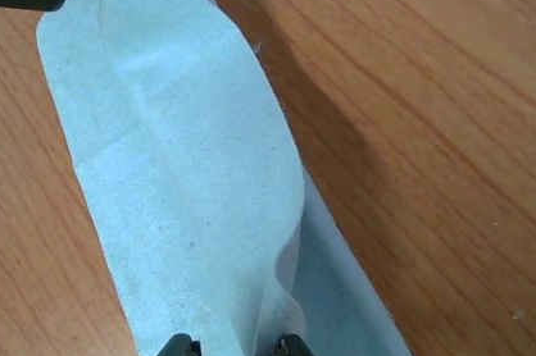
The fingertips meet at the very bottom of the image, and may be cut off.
gap fingertips the cloth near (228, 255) (mm): 24
